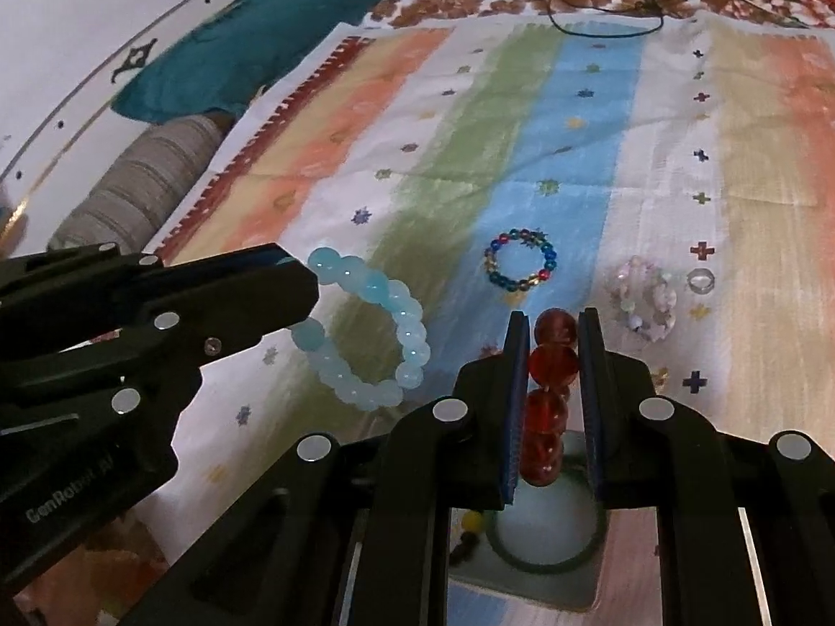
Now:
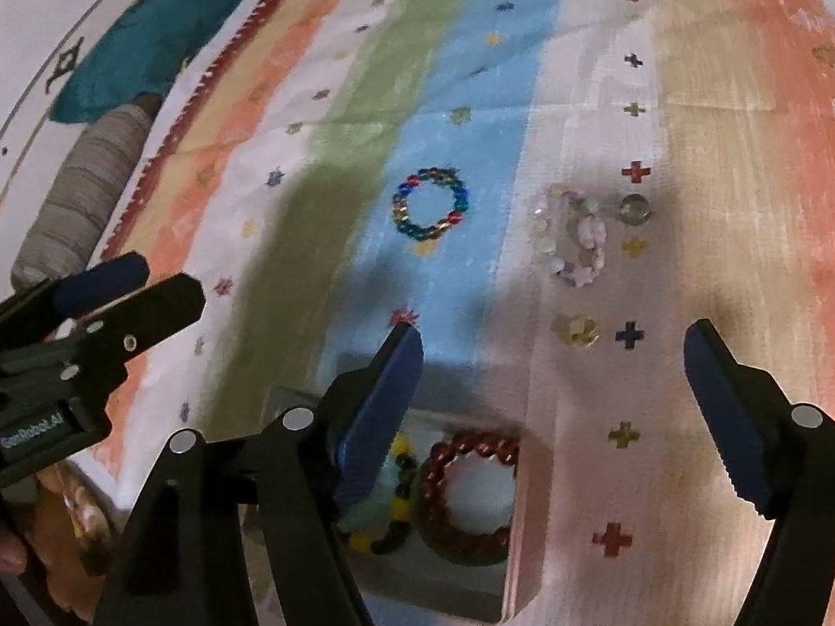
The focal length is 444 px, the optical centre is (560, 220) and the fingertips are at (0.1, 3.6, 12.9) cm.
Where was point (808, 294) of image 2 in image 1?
out of view
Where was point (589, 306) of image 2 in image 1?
[661, 357]
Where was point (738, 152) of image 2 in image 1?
[785, 240]
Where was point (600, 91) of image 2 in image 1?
[672, 180]
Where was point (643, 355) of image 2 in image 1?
[705, 398]
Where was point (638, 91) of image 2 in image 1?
[704, 182]
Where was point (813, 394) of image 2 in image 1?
out of view
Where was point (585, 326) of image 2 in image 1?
[659, 371]
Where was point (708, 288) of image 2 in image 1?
[759, 349]
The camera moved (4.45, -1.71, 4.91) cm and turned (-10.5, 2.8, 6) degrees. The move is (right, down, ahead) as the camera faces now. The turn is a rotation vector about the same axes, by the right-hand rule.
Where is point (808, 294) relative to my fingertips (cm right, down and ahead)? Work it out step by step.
Match in image 1: out of view, so can't triangulate
Depth by eye ≈ 23.6 cm
Right of the camera ≈ 15.1 cm
Down from the camera ≈ 4.5 cm
Offset = (right, down, depth) − fingertips = (15.1, 4.5, 23.6) − (0.1, 3.6, 12.9) = (15.0, 0.9, 10.7) cm
Between the fingers? no
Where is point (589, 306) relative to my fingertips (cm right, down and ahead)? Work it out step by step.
Match in image 1: (661, 357)
Lens distortion: too large to triangulate
Depth by eye ≈ 25.5 cm
Right of the camera = (x − centre x) × depth / focal length = (589 − 560) × 25.5 / 444 = 1.7 cm
Down from the camera = (y − centre y) × depth / focal length = (306 − 220) × 25.5 / 444 = 4.9 cm
Offset = (right, down, depth) − fingertips = (1.7, 4.9, 25.5) − (0.1, 3.6, 12.9) = (1.6, 1.3, 12.6) cm
Between the fingers? no
